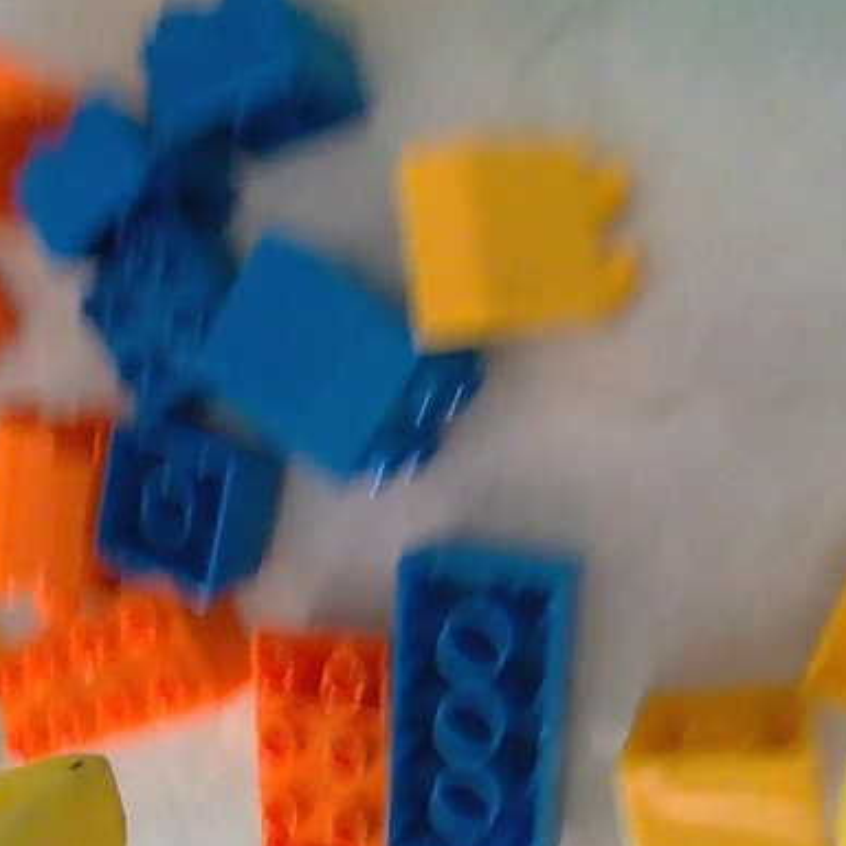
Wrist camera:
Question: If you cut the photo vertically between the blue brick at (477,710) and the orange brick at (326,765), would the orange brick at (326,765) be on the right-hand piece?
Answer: no

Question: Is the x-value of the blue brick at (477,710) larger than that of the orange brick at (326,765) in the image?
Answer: yes

